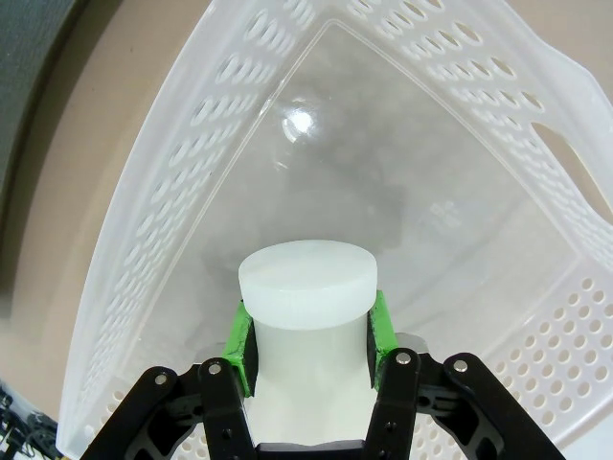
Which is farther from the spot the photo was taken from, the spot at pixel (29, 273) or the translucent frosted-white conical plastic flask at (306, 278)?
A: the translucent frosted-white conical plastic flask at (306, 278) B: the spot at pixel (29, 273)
B: the spot at pixel (29, 273)
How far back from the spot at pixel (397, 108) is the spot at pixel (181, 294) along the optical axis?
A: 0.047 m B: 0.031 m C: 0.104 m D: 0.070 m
A: 0.047 m
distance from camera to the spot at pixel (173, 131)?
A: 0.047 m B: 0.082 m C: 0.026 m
B: 0.082 m
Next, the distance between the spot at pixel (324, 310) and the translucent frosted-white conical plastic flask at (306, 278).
0.013 m
